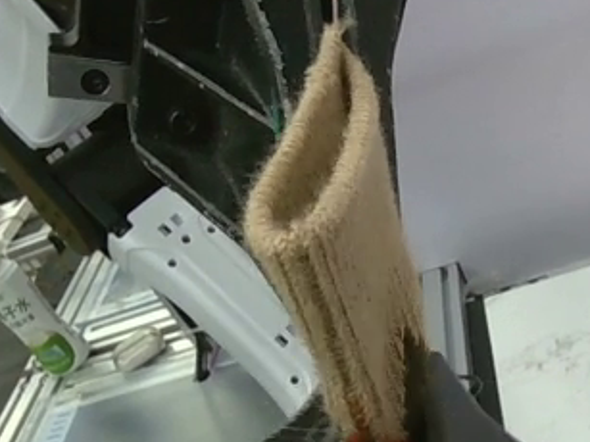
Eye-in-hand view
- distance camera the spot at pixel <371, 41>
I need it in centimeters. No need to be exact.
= 13
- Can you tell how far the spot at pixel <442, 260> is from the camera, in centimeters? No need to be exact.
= 81
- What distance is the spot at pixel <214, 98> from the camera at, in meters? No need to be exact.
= 0.16
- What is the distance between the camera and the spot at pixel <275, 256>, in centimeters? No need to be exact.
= 8
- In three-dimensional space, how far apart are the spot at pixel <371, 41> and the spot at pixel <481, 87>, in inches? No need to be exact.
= 23
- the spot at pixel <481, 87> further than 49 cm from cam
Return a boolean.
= True
